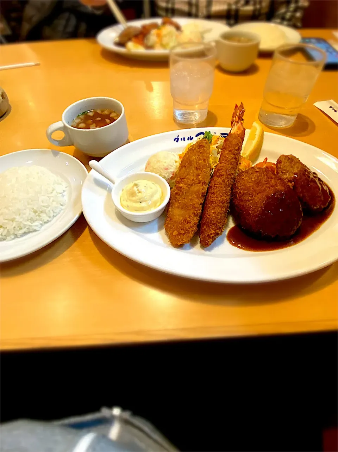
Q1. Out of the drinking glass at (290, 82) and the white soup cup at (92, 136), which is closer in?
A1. The white soup cup

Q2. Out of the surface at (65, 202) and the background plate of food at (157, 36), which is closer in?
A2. The surface at (65, 202)

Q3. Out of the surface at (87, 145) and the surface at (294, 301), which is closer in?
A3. The surface at (294, 301)

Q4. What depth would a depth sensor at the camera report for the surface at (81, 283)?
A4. Roughly 417 mm

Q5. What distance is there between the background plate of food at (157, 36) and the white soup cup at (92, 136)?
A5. Roughly 394 mm

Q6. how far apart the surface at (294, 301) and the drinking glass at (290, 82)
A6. Roughly 378 mm

